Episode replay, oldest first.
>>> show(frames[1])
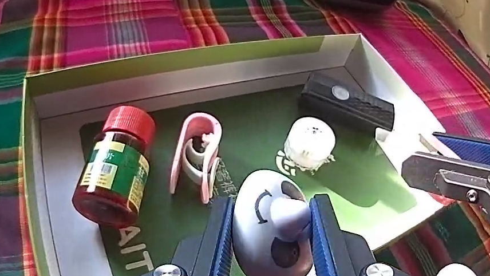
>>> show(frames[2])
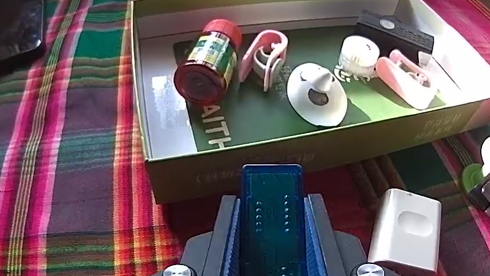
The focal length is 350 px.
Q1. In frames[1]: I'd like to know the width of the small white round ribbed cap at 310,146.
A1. roughly 0.03 m

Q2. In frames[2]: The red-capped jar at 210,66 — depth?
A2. I'd estimate 0.19 m.

